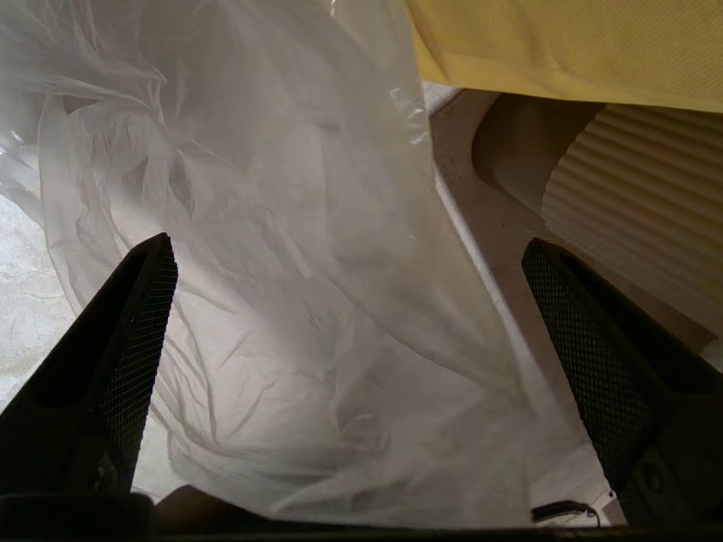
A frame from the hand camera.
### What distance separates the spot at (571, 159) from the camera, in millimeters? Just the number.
404

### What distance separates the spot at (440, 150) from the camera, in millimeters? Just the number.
492

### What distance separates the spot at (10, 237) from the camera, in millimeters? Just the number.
341

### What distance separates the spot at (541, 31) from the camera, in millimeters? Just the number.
223

